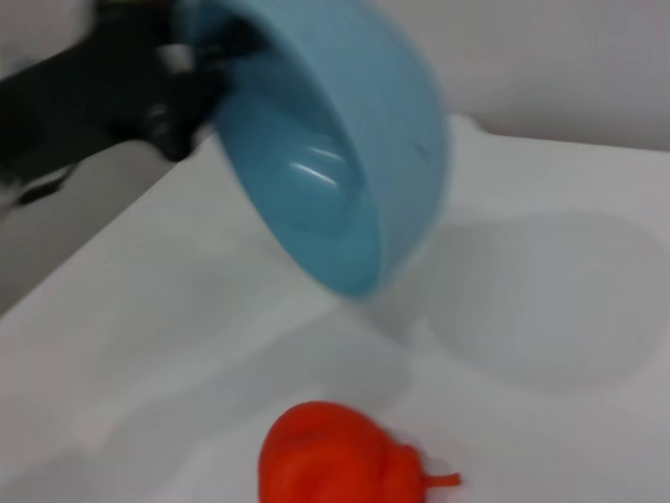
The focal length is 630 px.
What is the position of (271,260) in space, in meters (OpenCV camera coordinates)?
(-0.062, 0.006, 0.554)

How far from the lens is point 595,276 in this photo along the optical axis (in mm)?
377

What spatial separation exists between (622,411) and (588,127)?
259 mm

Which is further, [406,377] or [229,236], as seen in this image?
[229,236]

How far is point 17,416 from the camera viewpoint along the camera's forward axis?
573 mm

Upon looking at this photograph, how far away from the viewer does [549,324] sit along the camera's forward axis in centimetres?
36.7

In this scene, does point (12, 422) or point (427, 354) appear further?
point (12, 422)

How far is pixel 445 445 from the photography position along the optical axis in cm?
34.0

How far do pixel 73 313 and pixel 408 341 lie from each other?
1.352 feet

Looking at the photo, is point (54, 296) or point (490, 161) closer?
point (490, 161)

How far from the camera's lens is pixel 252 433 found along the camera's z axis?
0.413 meters

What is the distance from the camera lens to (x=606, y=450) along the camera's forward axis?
0.300 m

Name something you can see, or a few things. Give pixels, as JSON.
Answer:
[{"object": "tilted blue bowl", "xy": [335, 158]}]

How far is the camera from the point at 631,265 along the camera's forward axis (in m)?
0.371

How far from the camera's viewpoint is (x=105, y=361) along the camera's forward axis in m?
0.570

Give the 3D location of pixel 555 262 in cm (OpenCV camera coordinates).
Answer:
(13.4, 0.6, 39.9)

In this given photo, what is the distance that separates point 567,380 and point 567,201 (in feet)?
0.480

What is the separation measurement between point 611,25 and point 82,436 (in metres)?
0.489
